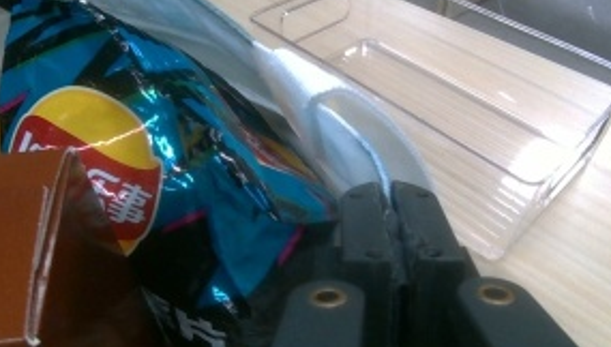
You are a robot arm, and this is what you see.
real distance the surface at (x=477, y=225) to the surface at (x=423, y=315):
26 centimetres
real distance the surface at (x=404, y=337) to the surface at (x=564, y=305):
25 centimetres
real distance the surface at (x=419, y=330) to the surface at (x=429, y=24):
49 centimetres
